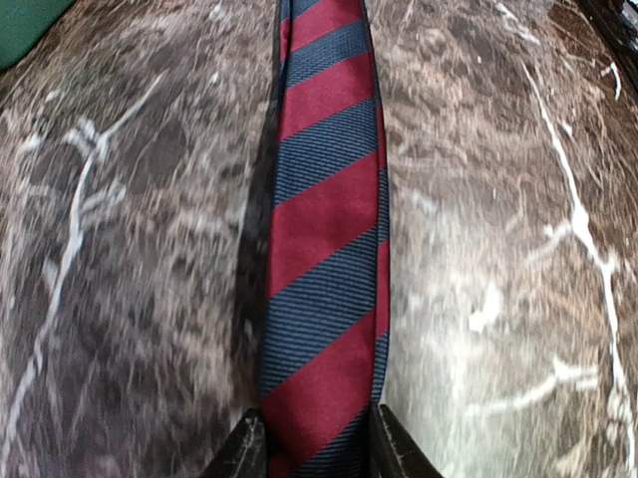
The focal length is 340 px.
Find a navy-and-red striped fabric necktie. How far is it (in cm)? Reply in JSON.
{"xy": [324, 343], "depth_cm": 9.2}
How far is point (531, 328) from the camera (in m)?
0.108
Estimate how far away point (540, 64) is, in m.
0.157
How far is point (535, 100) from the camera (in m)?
0.145
